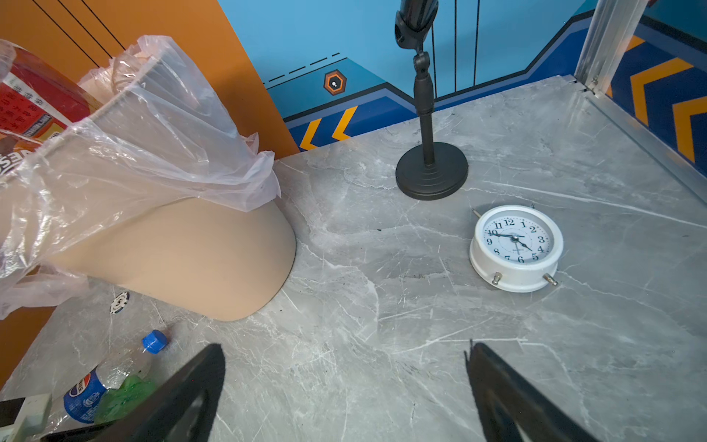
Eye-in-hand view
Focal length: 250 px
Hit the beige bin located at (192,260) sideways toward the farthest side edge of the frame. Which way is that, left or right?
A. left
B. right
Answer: B.
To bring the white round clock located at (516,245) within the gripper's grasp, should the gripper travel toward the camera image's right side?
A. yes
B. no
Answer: A.
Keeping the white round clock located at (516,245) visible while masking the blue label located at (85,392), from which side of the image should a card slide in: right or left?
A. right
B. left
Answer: B.
